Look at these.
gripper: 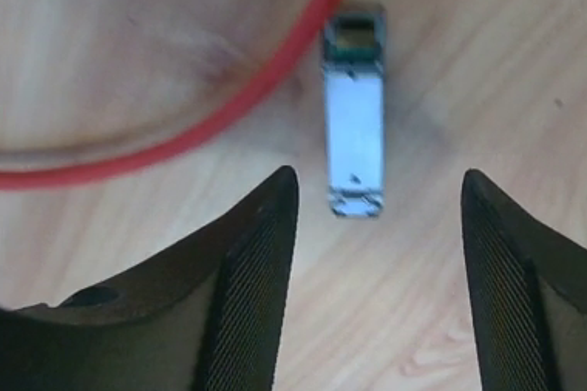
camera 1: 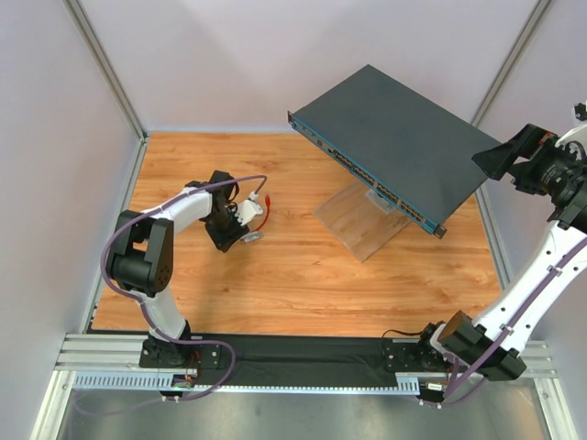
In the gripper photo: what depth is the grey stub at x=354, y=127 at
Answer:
141 millimetres
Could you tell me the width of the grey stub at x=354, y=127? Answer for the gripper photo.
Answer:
13 millimetres
